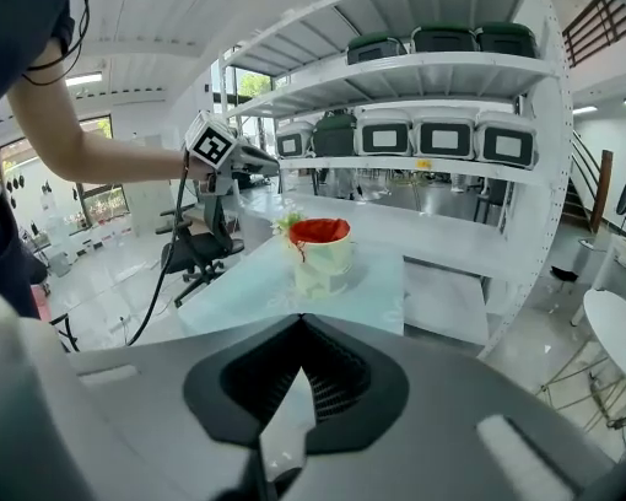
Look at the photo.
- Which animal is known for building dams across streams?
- The beaver
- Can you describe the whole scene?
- A wrist or gripper camera looks out over a bright indoor room, with a pale surface ahead holding a patterned bucket-like container. Behind it is a large white shelving unit with rows of similar cases, and a person's arm reaches in from the left with a device that has a black and white marker on it.
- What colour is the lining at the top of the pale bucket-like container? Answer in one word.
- Red
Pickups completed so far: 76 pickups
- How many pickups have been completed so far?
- 76 pickups
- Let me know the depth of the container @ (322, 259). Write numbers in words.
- fifty centimetres
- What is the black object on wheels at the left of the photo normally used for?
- Sitting on
